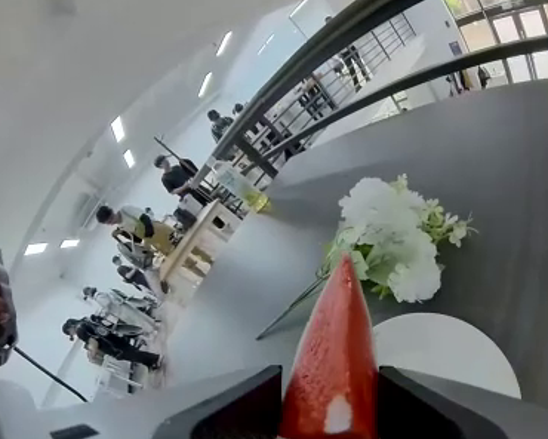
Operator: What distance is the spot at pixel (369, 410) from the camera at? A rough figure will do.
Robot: 6 centimeters
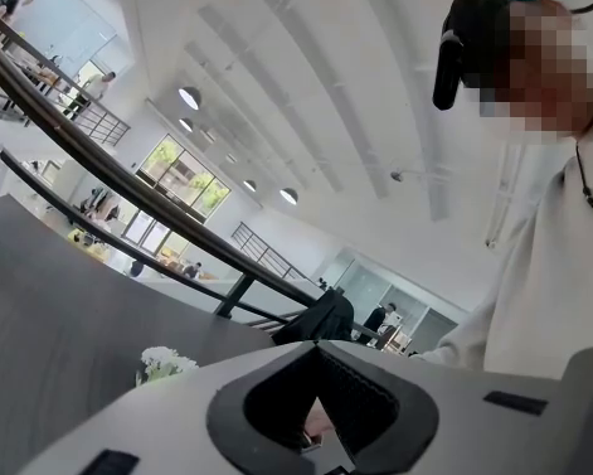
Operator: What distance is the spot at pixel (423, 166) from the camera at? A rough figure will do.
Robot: 231 centimeters
